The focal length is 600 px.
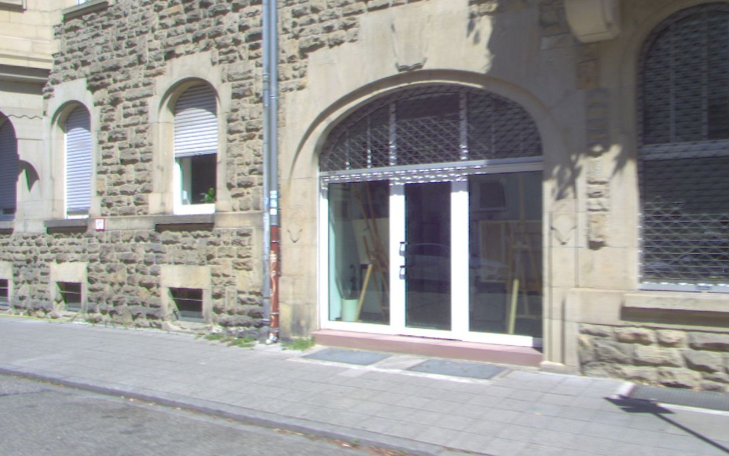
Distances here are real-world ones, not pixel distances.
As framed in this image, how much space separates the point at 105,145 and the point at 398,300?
635cm

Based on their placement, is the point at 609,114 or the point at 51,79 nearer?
the point at 609,114

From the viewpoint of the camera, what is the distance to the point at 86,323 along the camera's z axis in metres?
11.4

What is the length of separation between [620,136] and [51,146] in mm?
10659

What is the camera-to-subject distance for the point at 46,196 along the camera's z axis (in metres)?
12.5

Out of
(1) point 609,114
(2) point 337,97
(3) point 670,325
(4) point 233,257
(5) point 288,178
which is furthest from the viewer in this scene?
(4) point 233,257

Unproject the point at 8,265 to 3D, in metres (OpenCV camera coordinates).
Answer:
(-6.98, 0.71, 13.16)

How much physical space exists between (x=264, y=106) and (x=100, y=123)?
400 centimetres

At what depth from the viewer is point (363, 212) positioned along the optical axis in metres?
9.96

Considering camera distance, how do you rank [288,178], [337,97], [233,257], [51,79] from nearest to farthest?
[337,97] < [288,178] < [233,257] < [51,79]

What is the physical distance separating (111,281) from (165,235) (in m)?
1.68

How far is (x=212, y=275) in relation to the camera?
957 cm

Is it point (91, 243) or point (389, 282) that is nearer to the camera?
point (389, 282)

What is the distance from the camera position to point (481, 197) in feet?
41.4

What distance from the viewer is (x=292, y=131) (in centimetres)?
870

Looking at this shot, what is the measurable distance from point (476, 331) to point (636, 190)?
313 centimetres

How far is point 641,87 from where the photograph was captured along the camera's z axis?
6.01 m

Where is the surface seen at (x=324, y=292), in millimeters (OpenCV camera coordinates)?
(-551, 897, 8802)

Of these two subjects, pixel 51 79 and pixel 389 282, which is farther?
pixel 51 79

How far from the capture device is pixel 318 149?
8.58 m

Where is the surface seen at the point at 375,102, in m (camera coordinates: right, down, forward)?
(0.17, -1.63, 8.25)

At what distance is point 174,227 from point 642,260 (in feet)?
23.6

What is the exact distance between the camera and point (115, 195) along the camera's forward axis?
36.4 feet
